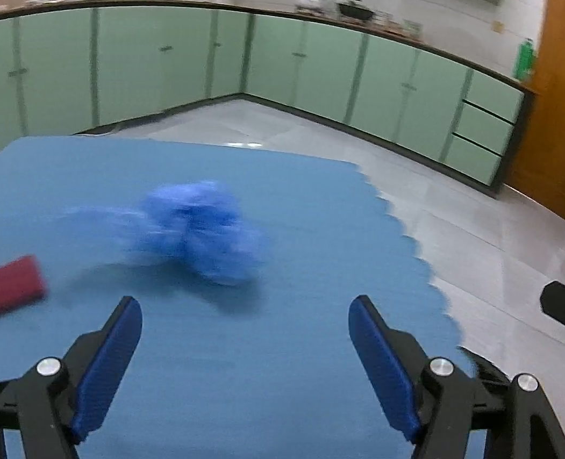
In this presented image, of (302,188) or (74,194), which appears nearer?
(74,194)

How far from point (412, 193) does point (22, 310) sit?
1746 millimetres

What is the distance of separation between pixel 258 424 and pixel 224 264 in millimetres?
112

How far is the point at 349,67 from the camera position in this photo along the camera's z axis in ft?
6.692

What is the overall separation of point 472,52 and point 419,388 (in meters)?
2.712

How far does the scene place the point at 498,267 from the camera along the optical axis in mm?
1262

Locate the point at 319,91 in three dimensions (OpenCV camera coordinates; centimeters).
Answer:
(28.5, -98.9, 223.5)

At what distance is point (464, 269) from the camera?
120.3 cm

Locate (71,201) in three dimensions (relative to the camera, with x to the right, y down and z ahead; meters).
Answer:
(-0.223, -0.028, 0.298)

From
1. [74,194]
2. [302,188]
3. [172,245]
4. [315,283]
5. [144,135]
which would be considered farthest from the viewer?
[144,135]

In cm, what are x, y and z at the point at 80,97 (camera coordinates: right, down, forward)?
(-102.3, -68.4, 137.0)

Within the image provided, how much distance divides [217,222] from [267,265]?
0.069 metres

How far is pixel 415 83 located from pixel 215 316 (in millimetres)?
2113

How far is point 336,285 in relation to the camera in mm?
276

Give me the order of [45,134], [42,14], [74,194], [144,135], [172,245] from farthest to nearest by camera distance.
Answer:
1. [144,135]
2. [45,134]
3. [42,14]
4. [74,194]
5. [172,245]

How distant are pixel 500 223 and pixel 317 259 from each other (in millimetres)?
1811

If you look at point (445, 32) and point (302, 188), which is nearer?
point (302, 188)

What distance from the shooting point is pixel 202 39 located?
1897mm

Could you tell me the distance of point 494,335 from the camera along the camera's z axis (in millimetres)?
931

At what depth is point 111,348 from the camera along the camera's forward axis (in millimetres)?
83

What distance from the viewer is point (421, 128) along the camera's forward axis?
1976 millimetres

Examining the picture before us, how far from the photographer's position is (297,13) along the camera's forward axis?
209.8 centimetres

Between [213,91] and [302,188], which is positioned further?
[213,91]
